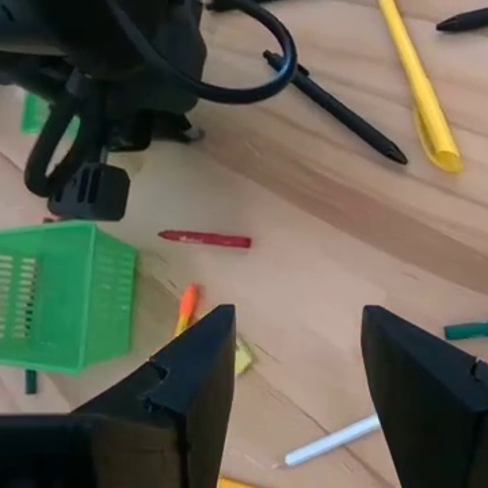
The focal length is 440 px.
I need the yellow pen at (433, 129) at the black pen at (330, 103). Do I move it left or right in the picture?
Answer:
Left.
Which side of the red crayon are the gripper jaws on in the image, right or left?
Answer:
Right.
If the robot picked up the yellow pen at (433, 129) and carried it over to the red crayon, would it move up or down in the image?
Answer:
Down.
